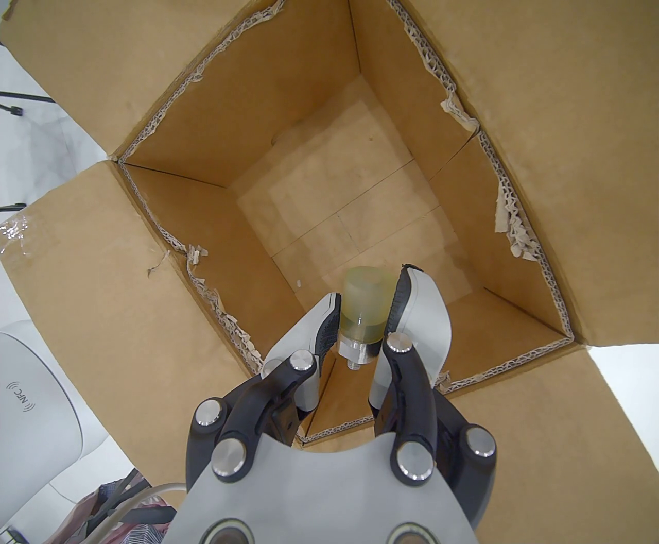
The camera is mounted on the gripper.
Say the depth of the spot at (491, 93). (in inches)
The camera is 4.7in from the spot at (491, 93).

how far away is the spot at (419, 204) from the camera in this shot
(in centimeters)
It's roughly 29.4cm from the lens.

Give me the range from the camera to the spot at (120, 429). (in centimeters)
18.9cm.

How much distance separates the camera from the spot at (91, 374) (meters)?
The camera is 0.187m from the spot at (91, 374).

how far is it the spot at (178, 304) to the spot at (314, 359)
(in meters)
Looks like 0.163m.

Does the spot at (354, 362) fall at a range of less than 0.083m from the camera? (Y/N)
N

